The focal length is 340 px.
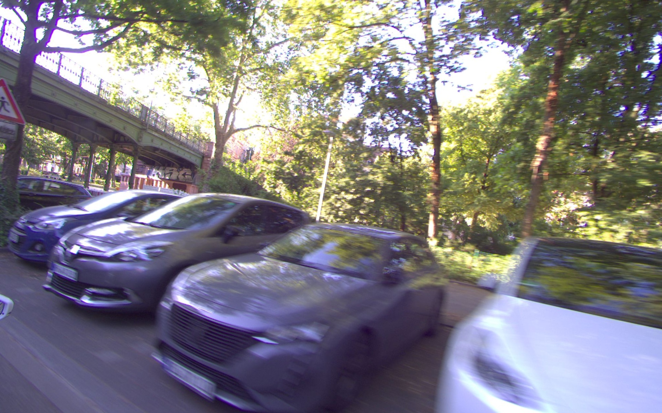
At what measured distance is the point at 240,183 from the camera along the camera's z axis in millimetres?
21505

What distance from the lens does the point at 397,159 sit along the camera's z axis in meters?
18.5

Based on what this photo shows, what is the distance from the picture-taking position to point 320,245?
4.88 meters

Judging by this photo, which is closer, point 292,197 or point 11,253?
point 11,253

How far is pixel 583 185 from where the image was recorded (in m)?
23.7

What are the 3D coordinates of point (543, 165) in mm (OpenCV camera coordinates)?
(6764, -1542, 10880)

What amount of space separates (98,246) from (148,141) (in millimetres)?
27415

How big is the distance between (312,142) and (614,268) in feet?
52.0

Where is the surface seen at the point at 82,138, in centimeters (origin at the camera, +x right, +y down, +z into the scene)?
(-2161, -642, 2947)

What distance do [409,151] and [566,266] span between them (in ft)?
42.2

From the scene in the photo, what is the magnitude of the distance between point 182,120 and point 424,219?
16.9 metres

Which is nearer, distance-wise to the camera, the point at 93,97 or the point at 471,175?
the point at 93,97

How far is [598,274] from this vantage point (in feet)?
15.9

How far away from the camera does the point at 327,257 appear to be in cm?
476

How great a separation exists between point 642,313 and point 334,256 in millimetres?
3181

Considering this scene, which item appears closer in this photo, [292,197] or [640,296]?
[640,296]

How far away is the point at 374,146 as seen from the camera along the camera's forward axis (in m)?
15.5

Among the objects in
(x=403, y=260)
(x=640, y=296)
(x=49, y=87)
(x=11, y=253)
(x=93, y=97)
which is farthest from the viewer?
(x=93, y=97)

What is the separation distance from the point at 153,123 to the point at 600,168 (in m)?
29.3

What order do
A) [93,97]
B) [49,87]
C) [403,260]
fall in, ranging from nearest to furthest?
[403,260]
[49,87]
[93,97]

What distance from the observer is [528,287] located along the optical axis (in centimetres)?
269

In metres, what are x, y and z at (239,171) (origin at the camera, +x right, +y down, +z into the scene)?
(-6.54, -3.02, 23.96)

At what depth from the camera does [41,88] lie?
1701 cm
